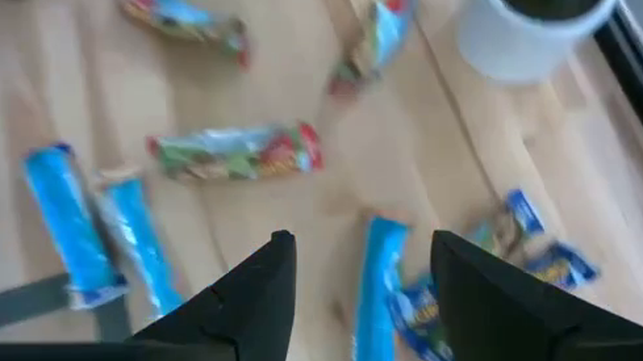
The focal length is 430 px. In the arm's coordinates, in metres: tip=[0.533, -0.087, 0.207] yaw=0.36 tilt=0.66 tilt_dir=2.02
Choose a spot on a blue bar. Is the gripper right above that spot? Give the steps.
Blue bar: at (374, 309)
Where the gripper would land: (364, 291)
Offset right in the picture ~ 0.006 m
Offset up in the picture ~ -0.012 m
Picture right, in the arm's axes = (cos(yaw), sin(yaw)) = (cos(0.36), sin(0.36)) = (0.936, 0.352)
Picture up, in the arm's axes = (-sin(yaw), cos(yaw)) = (-0.352, 0.936)
Move = offset right * picture right + offset up * picture up = 0.006 * (0.936, 0.352) + (-0.012) * (-0.352, 0.936) = (0.010, -0.009) m
Target = tip + move = (0.533, -0.087) + (0.010, -0.009) = (0.543, -0.096) m
Length of the move = sqrt(0.010**2 + (-0.009)**2) = 0.013 m
Lined up (within 0.02 m)? 0.013 < 0.02, so yes
